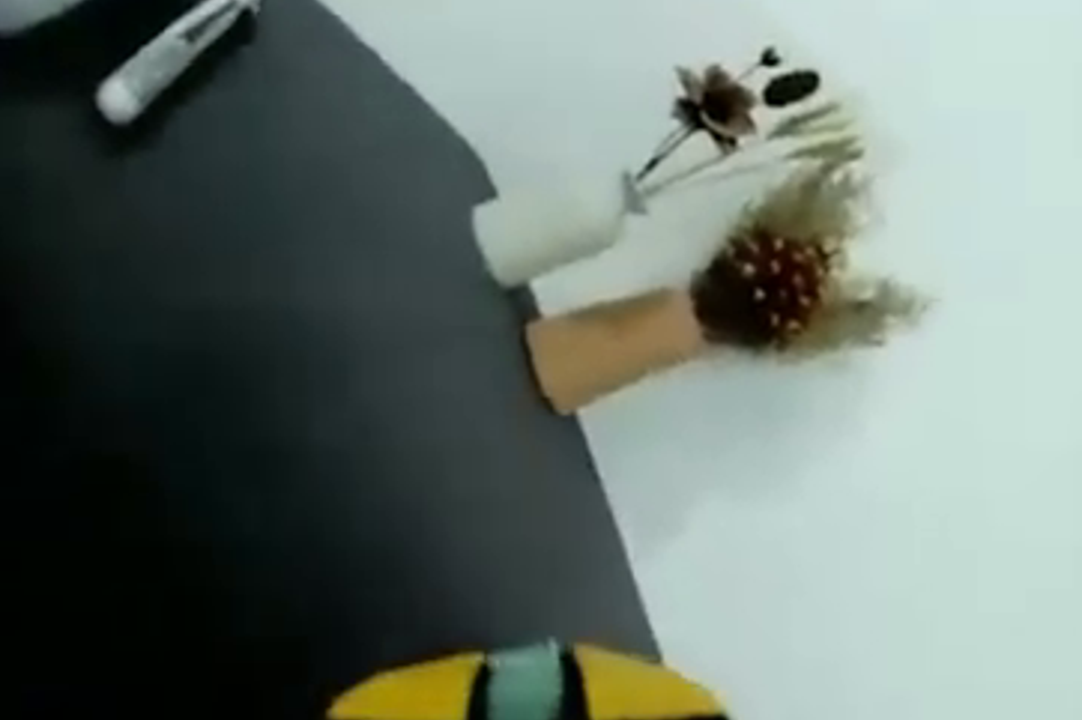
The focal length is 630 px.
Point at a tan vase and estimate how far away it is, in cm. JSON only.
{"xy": [590, 351], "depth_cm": 51.5}
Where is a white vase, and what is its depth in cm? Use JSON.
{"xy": [563, 222], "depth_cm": 49.2}
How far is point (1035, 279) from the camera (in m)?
0.562
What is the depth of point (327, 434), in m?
0.190
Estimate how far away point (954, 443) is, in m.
0.591
